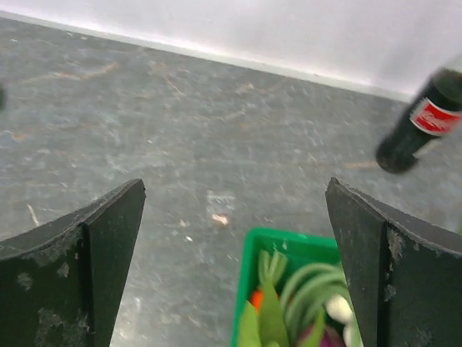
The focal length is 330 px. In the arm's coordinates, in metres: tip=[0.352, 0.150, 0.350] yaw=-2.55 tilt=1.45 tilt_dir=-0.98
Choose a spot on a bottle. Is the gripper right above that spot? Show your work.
Bottle: at (428, 118)
Where the gripper would land: (234, 296)
Error right in the image ≈ 0.246 m
Error up in the image ≈ 0.183 m
Image right, in the arm's axes = (cos(yaw), sin(yaw)) = (cos(-2.55), sin(-2.55)) = (-0.830, -0.558)
Image up, in the arm's axes = (-sin(yaw), cos(yaw)) = (0.558, -0.830)
Move = error right * image right + error up * image up = 0.246 * (-0.830, -0.558) + 0.183 * (0.558, -0.830) = (-0.102, -0.289) m
Target = tip + move = (0.352, 0.150) + (-0.102, -0.289) = (0.250, -0.139) m
Length of the move = sqrt((-0.102)^2 + (-0.289)^2) = 0.306 m
Lined up (within 0.02 m)? 0.306 >= 0.02, so no
